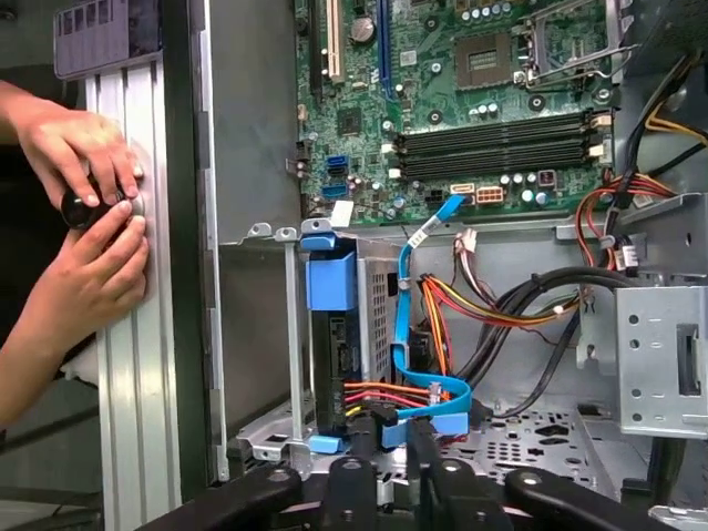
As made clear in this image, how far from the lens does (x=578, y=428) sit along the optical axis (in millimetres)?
288

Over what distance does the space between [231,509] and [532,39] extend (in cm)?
35.0

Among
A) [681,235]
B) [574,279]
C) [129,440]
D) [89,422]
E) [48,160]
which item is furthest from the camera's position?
[89,422]

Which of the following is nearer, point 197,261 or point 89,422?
point 197,261

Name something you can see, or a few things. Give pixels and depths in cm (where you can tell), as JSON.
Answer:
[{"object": "worktop", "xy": [39, 470], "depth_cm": 144.1}, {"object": "blue flat cable", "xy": [401, 315]}, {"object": "disk", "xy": [334, 333], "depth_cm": 23.1}]

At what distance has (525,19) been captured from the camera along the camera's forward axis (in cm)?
32.2

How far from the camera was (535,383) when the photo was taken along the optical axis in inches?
13.10

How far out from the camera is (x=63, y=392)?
1389 mm

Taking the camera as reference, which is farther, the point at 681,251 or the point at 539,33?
the point at 539,33

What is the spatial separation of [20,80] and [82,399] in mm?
1102

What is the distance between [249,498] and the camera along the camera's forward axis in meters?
0.096

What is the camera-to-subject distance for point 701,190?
295 millimetres

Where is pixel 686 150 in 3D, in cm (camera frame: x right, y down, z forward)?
(22.9, -7.9, 29.8)

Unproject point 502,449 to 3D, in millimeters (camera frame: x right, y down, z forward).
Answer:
(92, 113, 267)

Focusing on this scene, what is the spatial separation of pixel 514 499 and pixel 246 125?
11.37 inches

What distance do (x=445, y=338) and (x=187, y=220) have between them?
173 millimetres

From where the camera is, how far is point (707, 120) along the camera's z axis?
0.967 ft

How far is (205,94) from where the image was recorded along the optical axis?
0.239 metres
